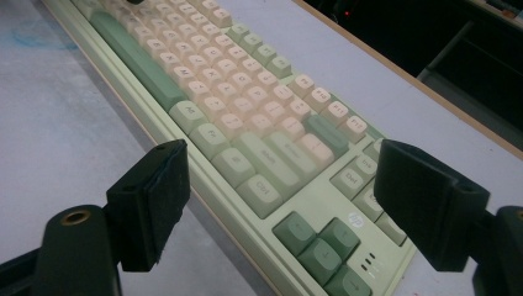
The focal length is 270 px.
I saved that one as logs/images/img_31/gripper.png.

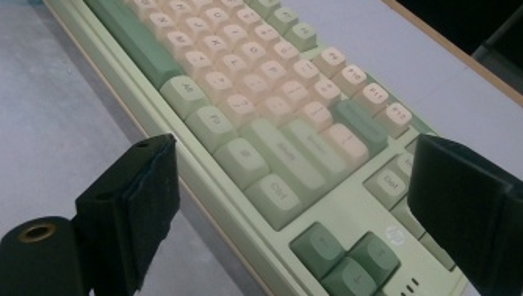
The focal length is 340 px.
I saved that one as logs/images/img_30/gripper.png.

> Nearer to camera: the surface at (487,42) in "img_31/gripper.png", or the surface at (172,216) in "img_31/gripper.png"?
The surface at (172,216) in "img_31/gripper.png"
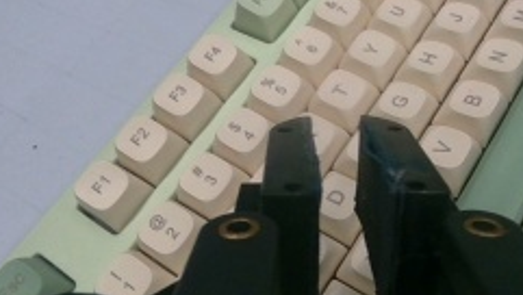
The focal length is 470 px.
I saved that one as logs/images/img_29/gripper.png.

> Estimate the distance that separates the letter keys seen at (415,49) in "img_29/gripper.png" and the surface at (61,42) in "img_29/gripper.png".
About 190 mm
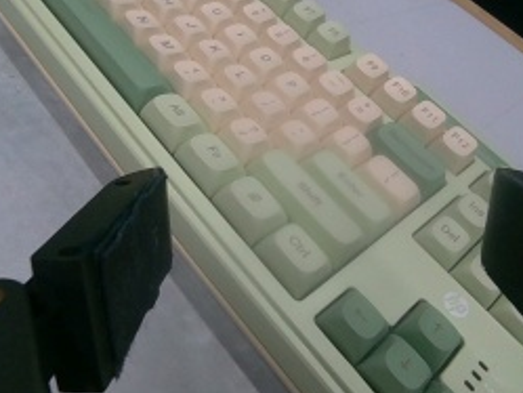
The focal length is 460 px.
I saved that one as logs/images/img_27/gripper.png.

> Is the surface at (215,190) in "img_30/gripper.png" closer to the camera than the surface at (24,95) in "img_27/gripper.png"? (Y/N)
Y
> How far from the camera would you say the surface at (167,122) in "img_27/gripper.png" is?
About 171 mm
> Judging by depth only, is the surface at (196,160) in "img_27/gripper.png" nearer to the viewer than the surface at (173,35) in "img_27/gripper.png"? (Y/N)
Y
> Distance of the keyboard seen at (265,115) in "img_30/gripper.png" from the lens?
About 182 mm
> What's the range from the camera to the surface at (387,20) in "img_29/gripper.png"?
About 161 mm
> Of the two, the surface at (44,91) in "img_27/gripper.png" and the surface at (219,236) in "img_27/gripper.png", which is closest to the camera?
The surface at (219,236) in "img_27/gripper.png"
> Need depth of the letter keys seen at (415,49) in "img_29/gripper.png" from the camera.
About 153 mm
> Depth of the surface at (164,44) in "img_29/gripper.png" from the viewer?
About 239 mm
